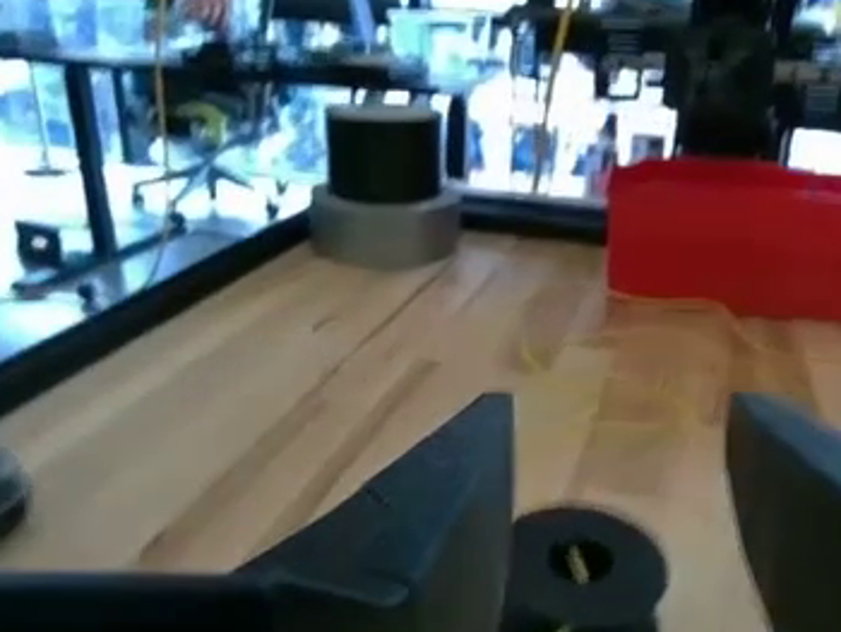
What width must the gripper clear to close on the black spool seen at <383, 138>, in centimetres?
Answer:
9.9
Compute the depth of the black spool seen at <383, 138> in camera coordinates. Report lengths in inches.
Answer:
26.3
